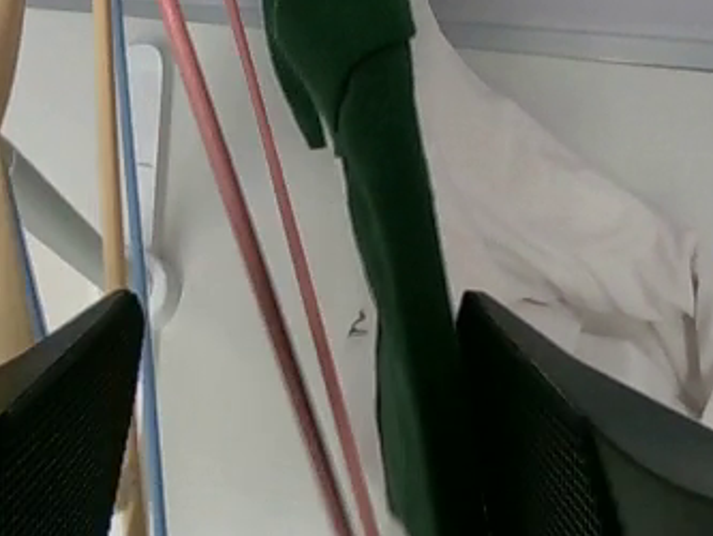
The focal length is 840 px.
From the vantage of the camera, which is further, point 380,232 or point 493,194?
point 493,194

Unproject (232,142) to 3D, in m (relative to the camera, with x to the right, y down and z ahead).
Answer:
(-0.090, -0.091, 0.596)

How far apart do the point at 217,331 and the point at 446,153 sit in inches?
7.77

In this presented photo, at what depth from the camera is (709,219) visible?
553mm

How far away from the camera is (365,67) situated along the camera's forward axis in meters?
0.142

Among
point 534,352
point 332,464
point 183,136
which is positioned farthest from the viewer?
point 183,136

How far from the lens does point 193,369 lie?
0.554m

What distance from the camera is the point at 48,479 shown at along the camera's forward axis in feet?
0.319

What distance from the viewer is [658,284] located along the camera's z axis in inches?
21.40

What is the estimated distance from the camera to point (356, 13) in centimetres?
14.3

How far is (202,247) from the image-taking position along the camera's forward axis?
576 millimetres

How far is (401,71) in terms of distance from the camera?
5.60 inches

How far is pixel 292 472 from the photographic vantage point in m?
0.532

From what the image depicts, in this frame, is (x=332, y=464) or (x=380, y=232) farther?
(x=332, y=464)

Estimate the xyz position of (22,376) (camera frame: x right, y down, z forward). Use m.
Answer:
(-0.040, 0.013, 0.100)

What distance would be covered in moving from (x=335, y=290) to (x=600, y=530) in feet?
1.579

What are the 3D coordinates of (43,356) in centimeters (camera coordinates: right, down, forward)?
(-4.1, 1.1, 10.7)

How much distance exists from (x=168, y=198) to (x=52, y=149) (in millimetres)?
103

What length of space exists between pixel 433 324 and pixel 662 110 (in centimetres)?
50.2

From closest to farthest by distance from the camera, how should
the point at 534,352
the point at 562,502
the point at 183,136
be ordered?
the point at 562,502, the point at 534,352, the point at 183,136

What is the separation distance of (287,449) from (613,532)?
0.473 metres

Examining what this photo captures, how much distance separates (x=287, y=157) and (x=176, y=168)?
8.1 centimetres
